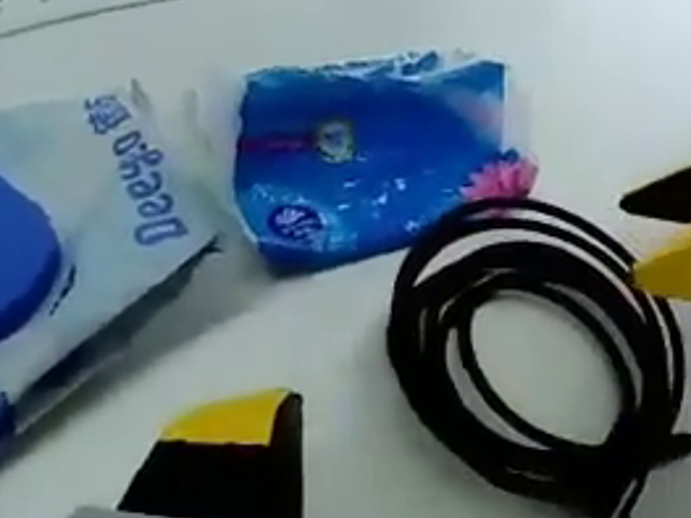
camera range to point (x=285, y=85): 0.19 m.
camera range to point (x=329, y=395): 0.17 m.
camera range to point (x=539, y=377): 0.19 m.
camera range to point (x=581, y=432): 0.17 m.
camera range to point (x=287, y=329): 0.18 m.
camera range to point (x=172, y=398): 0.16 m.
